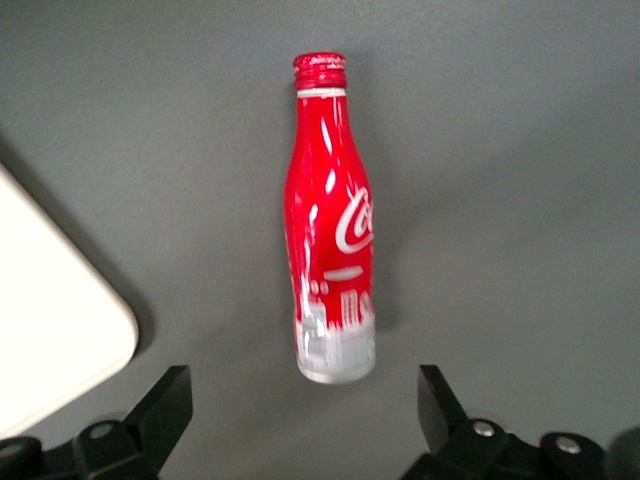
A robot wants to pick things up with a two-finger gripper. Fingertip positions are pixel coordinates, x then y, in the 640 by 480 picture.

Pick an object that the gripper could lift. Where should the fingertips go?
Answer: [[267, 225], [388, 216]]

